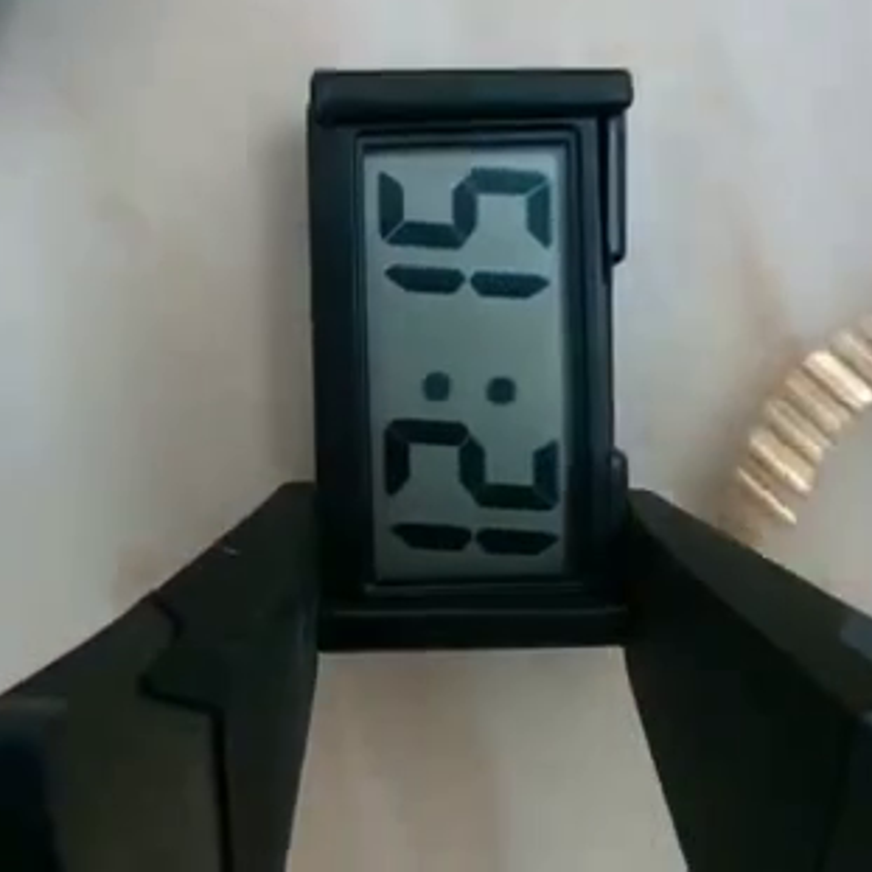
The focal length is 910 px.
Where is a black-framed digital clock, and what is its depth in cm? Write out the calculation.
Pixel: (466, 158)
Edges: (469, 71), (469, 643)
Apparent span = 643 - 71 = 572 px
True span: about 5.9 cm
Distance from the camera = focal length * true span / apparent span = 910 * 5.9 / 572 = 9.4 cm
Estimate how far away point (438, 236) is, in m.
0.096
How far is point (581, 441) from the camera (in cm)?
9.6
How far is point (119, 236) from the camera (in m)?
0.107
